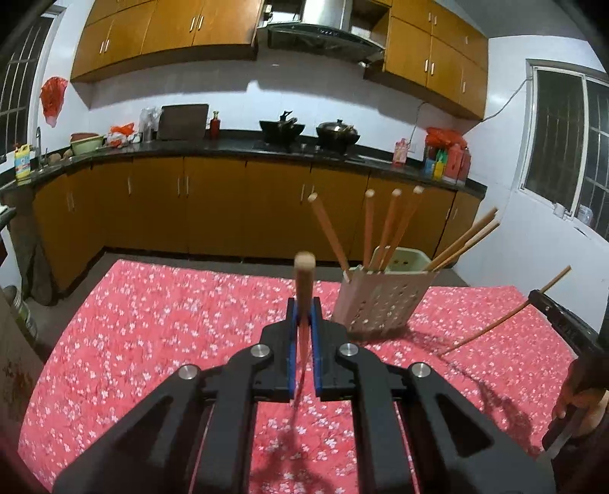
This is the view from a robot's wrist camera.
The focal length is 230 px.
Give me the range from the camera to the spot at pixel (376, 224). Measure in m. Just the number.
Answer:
1.580
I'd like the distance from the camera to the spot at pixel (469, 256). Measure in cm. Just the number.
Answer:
176.1
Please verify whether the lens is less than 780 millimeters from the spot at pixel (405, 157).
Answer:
No
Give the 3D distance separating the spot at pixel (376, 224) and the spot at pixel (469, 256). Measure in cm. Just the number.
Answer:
106.7
